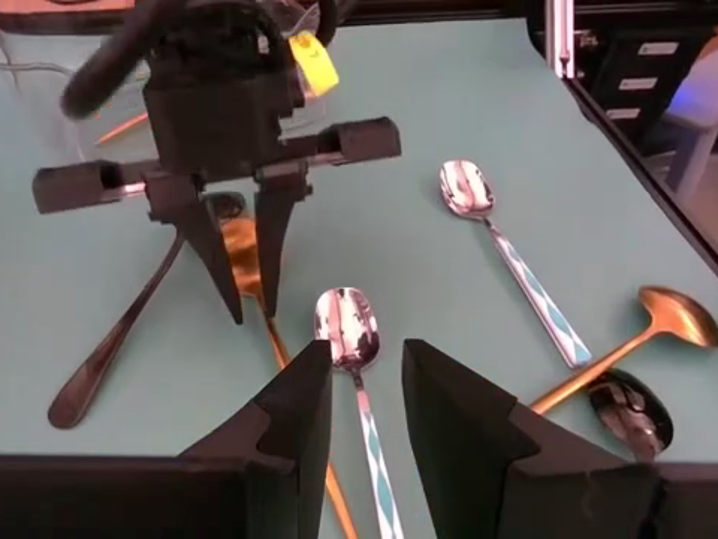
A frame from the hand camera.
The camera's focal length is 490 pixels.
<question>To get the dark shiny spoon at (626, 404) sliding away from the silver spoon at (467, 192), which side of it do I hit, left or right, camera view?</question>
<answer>left</answer>
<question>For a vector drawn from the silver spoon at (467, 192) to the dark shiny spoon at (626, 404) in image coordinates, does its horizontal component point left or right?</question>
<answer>right</answer>
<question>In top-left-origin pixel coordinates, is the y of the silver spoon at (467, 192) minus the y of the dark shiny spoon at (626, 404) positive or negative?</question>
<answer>negative</answer>
